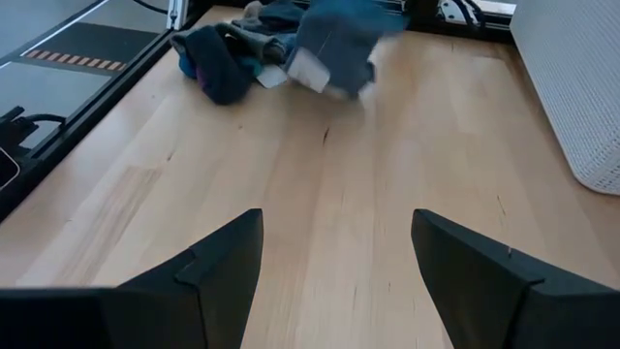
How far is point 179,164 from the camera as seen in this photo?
293mm

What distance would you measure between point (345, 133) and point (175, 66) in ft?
0.81

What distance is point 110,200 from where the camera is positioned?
26.2cm

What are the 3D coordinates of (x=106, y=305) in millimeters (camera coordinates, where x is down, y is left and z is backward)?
(15, 23, -35)

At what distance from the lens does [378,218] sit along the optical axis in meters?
0.26

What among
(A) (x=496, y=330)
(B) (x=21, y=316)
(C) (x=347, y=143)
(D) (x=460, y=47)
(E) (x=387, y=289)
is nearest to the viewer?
(B) (x=21, y=316)

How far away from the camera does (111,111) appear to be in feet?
1.12

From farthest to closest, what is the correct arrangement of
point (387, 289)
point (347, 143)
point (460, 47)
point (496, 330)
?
point (460, 47), point (347, 143), point (387, 289), point (496, 330)

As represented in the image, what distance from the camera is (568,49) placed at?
0.33 meters

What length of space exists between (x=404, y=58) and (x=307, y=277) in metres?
0.36

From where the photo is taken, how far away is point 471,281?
74 millimetres

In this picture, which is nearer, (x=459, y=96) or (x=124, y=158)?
(x=124, y=158)

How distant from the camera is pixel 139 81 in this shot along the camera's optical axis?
1.265ft

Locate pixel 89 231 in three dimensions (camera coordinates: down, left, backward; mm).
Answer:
(42, 171, -241)

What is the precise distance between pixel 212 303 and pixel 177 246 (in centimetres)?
19.2

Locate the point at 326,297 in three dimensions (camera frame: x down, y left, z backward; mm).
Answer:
(83, -12, -217)

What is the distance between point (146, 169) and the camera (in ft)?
0.94

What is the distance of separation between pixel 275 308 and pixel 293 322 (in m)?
0.01

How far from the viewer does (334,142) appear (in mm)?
324

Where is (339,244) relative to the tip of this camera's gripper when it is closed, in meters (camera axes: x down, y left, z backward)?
(0.035, -0.012, -0.136)

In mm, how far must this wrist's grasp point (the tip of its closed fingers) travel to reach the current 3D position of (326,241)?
141

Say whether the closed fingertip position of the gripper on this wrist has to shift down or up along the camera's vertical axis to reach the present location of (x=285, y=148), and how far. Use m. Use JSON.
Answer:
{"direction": "up", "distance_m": 0.046}

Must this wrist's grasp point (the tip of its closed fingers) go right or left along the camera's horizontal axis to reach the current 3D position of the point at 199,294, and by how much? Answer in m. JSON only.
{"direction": "left", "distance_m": 0.031}

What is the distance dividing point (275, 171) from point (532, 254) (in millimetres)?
224

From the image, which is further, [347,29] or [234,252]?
[347,29]

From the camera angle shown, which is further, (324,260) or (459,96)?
(459,96)

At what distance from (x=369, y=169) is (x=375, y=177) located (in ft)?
0.04
